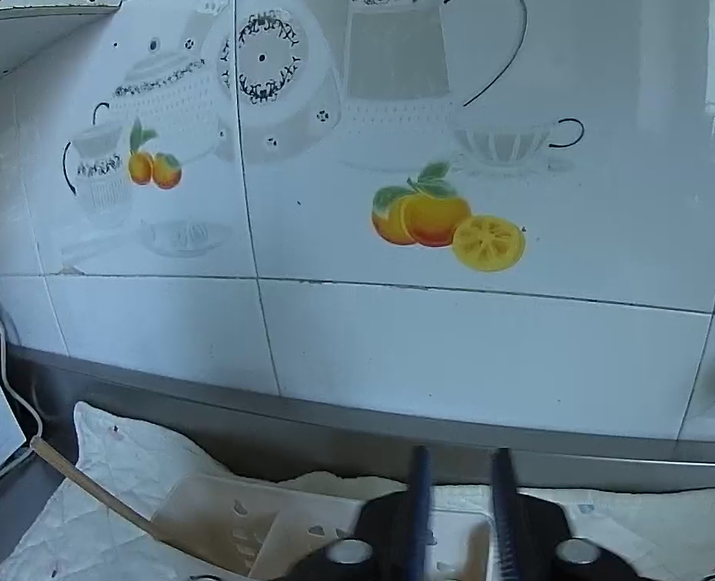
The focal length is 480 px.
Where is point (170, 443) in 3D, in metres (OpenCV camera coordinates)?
(-0.195, 0.146, 0.441)

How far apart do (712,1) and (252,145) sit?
12.38 inches

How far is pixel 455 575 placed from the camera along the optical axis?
0.23m

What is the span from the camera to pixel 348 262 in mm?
335

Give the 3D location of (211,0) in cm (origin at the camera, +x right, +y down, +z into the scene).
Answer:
(-11.9, -21.4, 29.6)

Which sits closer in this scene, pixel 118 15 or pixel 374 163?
pixel 374 163

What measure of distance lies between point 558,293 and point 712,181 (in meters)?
0.12

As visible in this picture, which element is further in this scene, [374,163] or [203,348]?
[203,348]

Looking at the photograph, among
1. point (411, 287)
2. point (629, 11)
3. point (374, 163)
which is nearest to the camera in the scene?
point (629, 11)

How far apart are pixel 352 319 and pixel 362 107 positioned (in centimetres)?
15.2

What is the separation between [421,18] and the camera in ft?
0.84

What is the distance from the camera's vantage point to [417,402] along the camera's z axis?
36.1 cm

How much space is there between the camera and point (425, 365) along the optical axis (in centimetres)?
34.5

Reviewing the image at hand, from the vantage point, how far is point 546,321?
11.71 inches

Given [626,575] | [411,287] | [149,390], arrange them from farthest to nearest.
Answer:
1. [149,390]
2. [411,287]
3. [626,575]

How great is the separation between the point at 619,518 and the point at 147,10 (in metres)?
0.55

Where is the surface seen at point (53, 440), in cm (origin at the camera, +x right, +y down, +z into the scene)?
(-45.8, 19.5, 57.0)

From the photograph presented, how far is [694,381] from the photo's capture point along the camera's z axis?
0.881 feet

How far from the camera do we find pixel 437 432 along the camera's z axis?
348mm

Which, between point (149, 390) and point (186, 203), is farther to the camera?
point (149, 390)

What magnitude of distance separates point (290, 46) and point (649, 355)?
0.32 meters

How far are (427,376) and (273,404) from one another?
14.3 cm

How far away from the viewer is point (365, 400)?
37.9 centimetres
